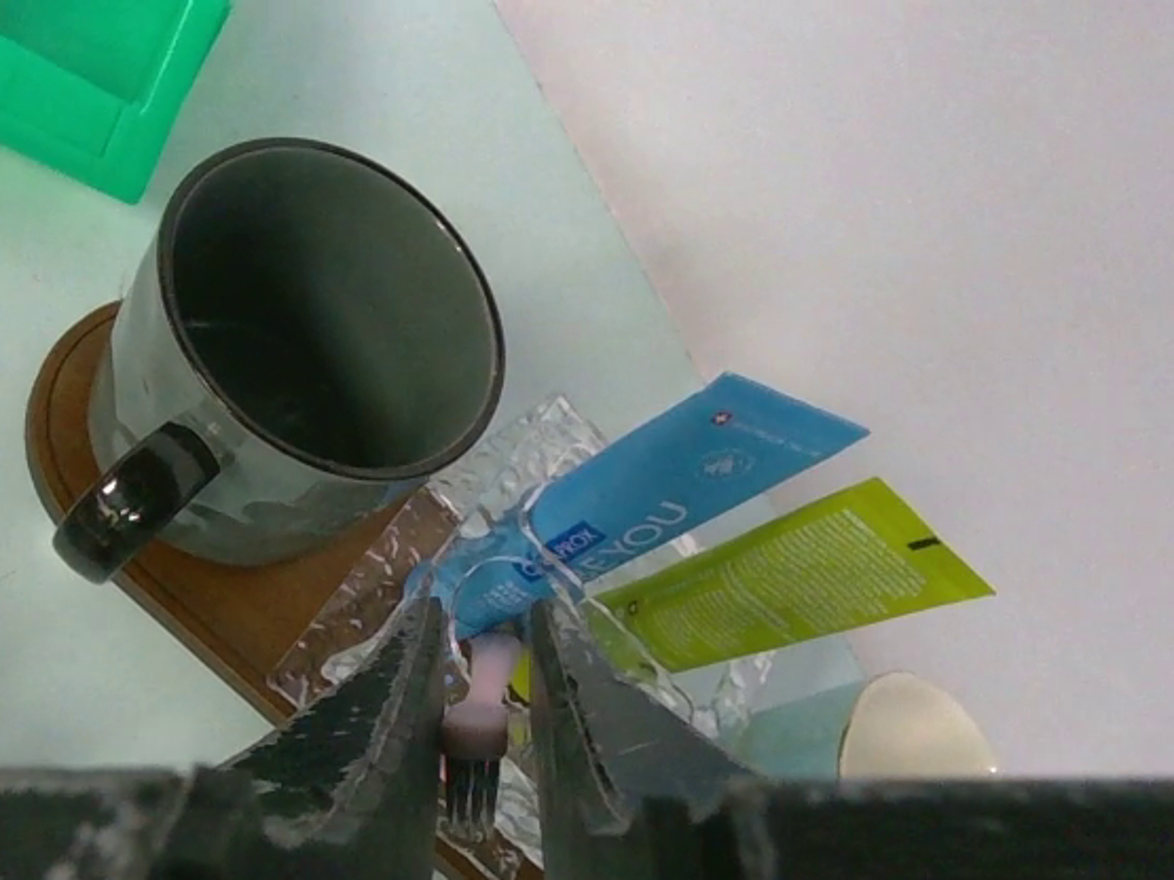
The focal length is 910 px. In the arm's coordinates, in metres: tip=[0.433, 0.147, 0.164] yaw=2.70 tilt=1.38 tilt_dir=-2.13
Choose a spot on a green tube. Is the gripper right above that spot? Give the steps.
Green tube: at (845, 565)
Spot straight below the gripper: (199, 764)
Error right in the image ≈ 0.104 m
Error up in the image ≈ 0.034 m
Image right, in the arm's axes = (cos(yaw), sin(yaw)) = (cos(2.70), sin(2.70)) = (-0.904, 0.427)
Image up, in the arm's axes = (-sin(yaw), cos(yaw)) = (-0.427, -0.904)
Move = error right · image right + error up · image up = 0.104 · (-0.904, 0.427) + 0.034 · (-0.427, -0.904) = (-0.109, 0.014) m
New position = tip + move = (0.433, 0.147) + (-0.109, 0.014) = (0.324, 0.161) m
Distance to move = √((-0.109)² + 0.014²) = 0.110 m
Lined up (within 0.02 m)? 0.110 ≥ 0.02, so no
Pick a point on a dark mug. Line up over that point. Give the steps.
Dark mug: at (303, 371)
Spot straight below the gripper: (199, 764)
Error right in the image ≈ 0.003 m
Error up in the image ≈ 0.114 m
Image right, in the arm's axes = (cos(yaw), sin(yaw)) = (cos(2.70), sin(2.70)) = (-0.904, 0.427)
Image up, in the arm's axes = (-sin(yaw), cos(yaw)) = (-0.427, -0.904)
Move = error right · image right + error up · image up = 0.003 · (-0.904, 0.427) + 0.114 · (-0.427, -0.904) = (-0.051, -0.102) m
New position = tip + move = (0.433, 0.147) + (-0.051, -0.102) = (0.382, 0.045) m
Distance to move = √((-0.051)² + (-0.102)²) = 0.114 m
Lined up already (within 0.02 m)? 0.114 ≥ 0.02, so no
